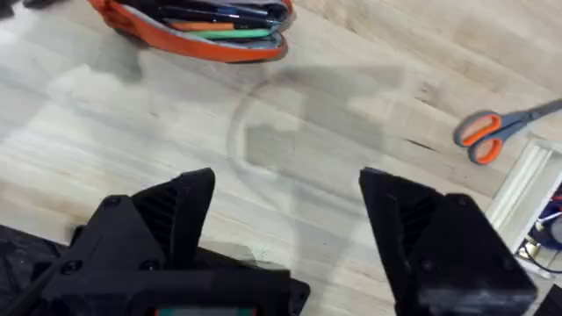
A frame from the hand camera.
- depth at the spot at pixel (494, 23): 44.8 centimetres
- d(the spot at pixel (530, 22), the spot at pixel (233, 122)): 44.2 centimetres
- the spot at pixel (530, 22) camera distance: 45.0 centimetres
